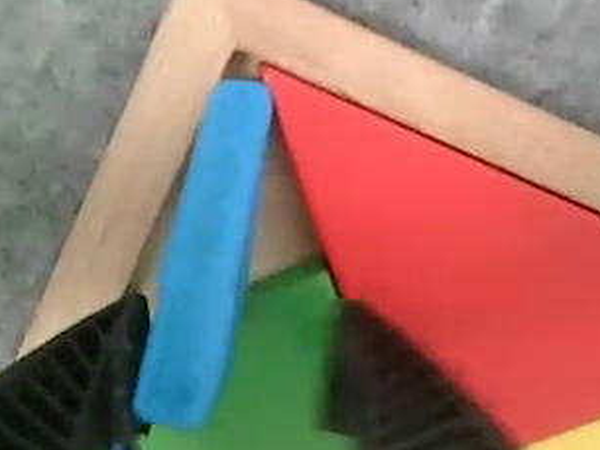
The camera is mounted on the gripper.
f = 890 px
From the big red triangle near (479, 270), how far is the square wooden tray near (140, 140), in cm? Roughly is fine. Answer in a sentence.

distance from the big red triangle near (479, 270) to the square wooden tray near (140, 140) is roughly 5 cm

Let me check the distance from the point at (286, 291) to the point at (260, 419). [cm] Roughly is fine. Answer in a sentence.

The actual distance between the point at (286, 291) and the point at (260, 419) is close to 2 cm.

depth from camera for the big red triangle near (479, 270)
[cm] Roughly is fine. Answer in a sentence.

Along the camera's viewing axis, the big red triangle near (479, 270) is 13 cm out.

What's the depth of the square wooden tray near (140, 140) in this frame, in cm? Roughly is fine. Answer in a sentence.

The estimated depth of the square wooden tray near (140, 140) from the camera is 13 cm.

